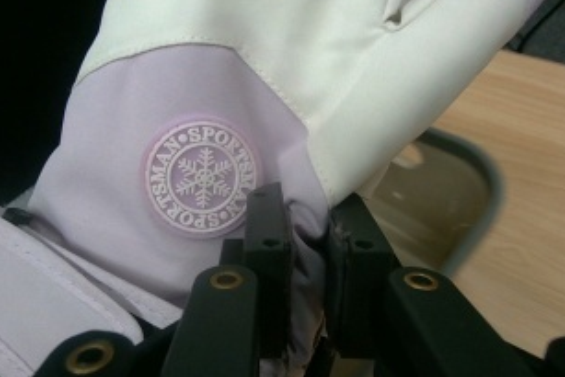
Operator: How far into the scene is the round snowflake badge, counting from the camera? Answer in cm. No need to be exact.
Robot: The range from the camera to the round snowflake badge is 10 cm.
